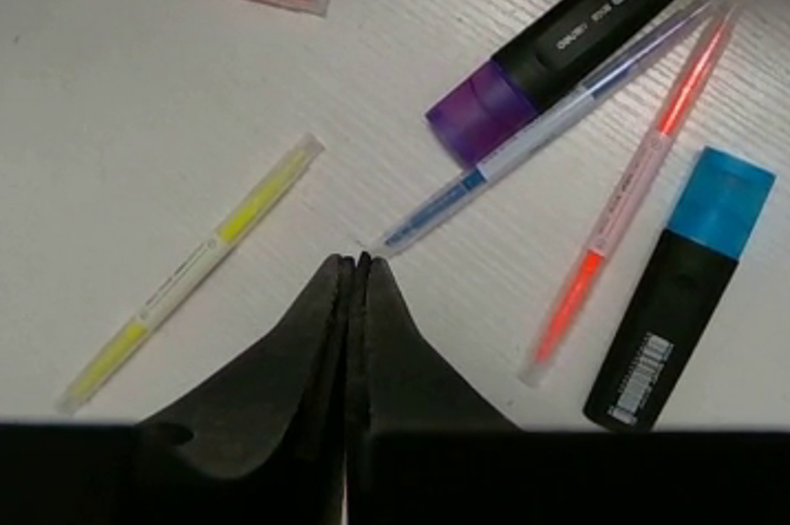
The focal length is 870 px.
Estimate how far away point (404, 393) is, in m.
0.088
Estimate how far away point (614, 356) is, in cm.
30.7
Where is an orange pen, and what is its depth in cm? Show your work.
Location: (636, 179)
Edges: (525, 381), (732, 6)
Size in pixels = sqrt((732 - 525)^2 + (381 - 6)^2) = 428 px
Actual size: about 15.4 cm
Depth = focal length * actual size / size in pixels = 870 * 15.4 / 428 = 31.3 cm
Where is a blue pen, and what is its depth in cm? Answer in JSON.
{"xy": [641, 56], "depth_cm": 30.9}
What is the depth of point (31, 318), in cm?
35.9
